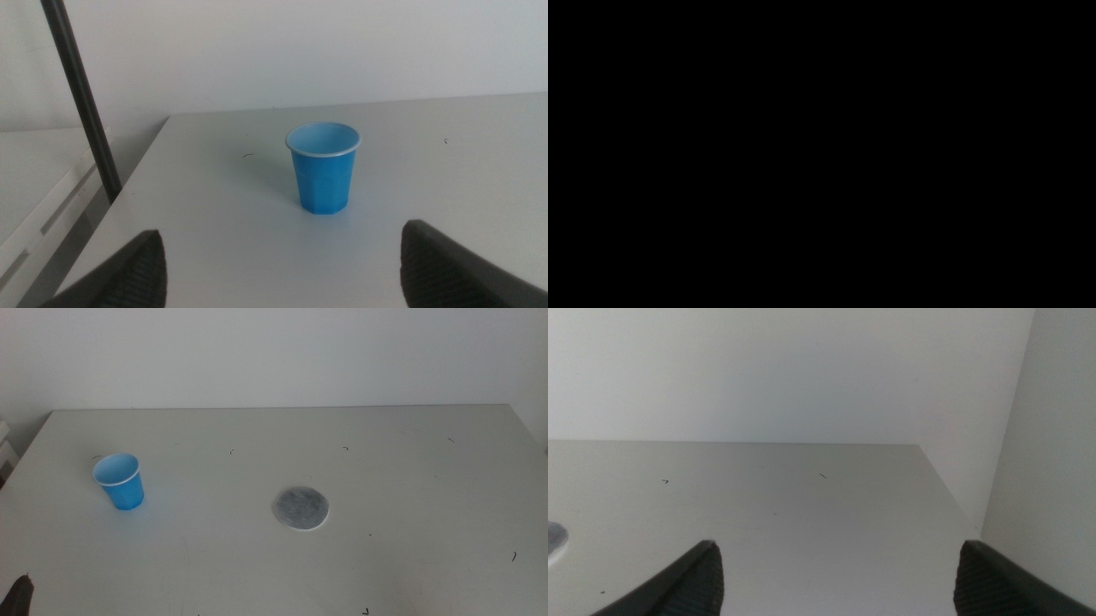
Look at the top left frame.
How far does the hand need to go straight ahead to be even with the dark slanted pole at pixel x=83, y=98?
approximately 13.7 in
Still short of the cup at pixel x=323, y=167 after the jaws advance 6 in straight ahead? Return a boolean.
true
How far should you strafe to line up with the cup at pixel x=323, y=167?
1.6 in right
